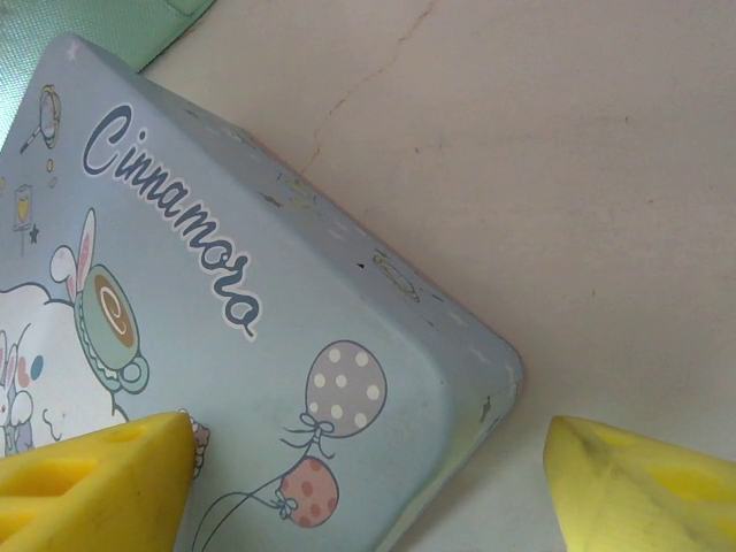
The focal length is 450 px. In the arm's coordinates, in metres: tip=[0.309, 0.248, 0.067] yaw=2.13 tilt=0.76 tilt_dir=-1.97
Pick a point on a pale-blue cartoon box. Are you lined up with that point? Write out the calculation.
Pale-blue cartoon box: at (230, 288)
Spot straight below the gripper: (372, 437)
Gap right in the image ≈ -0.025 m
Gap up in the image ≈ 0.031 m
Image right, in the arm's axes = (cos(yaw), sin(yaw)) = (cos(2.13), sin(2.13)) = (-0.531, 0.848)
Image up, in the arm's axes = (-sin(yaw), cos(yaw)) = (-0.848, -0.531)
Move = gap right * image right + gap up * image up = -0.025 * (-0.531, 0.848) + 0.031 * (-0.848, -0.531) = (-0.013, -0.038) m
Goal = tip + move = (0.309, 0.248) + (-0.013, -0.038) = (0.296, 0.210) m
Distance to move = sqrt((-0.013)^2 + (-0.038)^2) = 0.040 m
Lined up (within 0.02 m)? 0.040 >= 0.02, so no
